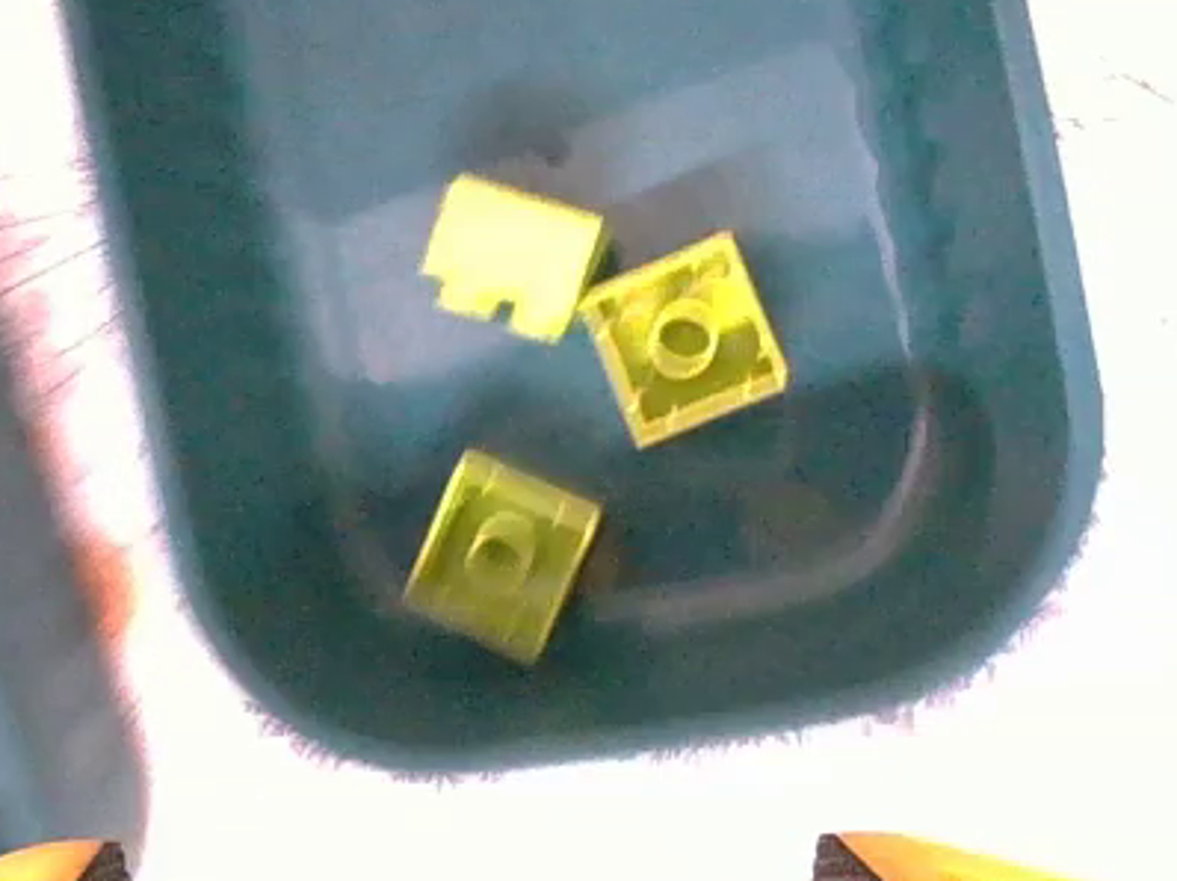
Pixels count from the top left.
Before the grasp: does the small lime-green plastic brick seen at 507,539 fit within a 1 centimeter grip aperture? Write 1 for yes and 0 for no. 0
Please tell me the depth of the small lime-green plastic brick seen at 507,539 as seen from the camera. A rough figure will do. Roughly 24 centimeters
